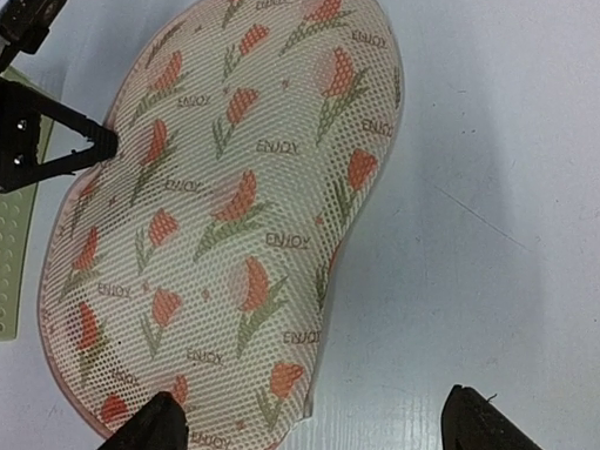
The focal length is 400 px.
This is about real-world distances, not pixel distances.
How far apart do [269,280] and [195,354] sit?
0.063 m

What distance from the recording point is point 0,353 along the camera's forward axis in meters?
0.343

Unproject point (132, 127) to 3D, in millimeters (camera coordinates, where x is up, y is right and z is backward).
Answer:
(60, -105, -232)

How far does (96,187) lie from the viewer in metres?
0.232

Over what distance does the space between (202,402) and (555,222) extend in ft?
0.718

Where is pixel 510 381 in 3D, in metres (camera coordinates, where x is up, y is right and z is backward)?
(-0.086, 0.114, -0.189)

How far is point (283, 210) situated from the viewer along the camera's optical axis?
0.195 metres

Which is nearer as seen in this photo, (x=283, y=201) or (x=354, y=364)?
(x=283, y=201)

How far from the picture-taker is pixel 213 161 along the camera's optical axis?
0.675ft

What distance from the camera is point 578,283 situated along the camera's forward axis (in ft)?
0.609

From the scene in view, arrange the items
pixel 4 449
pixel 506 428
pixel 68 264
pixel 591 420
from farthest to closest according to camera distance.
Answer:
pixel 4 449 → pixel 68 264 → pixel 591 420 → pixel 506 428

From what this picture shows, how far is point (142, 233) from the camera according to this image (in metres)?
0.211

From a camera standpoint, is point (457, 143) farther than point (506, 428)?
Yes

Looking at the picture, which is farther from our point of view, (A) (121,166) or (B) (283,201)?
(A) (121,166)

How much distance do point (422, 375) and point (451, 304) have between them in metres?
0.043

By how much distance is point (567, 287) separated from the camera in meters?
0.187

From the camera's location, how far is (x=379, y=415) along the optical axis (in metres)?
0.210

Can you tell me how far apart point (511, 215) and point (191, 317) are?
18.6 centimetres

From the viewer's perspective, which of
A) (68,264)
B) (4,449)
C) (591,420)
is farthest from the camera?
(4,449)

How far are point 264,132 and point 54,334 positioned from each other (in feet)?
0.600

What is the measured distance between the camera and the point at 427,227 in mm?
223

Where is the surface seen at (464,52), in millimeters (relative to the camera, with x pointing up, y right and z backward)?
(114, 108, -235)

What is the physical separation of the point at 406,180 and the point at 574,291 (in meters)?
0.119
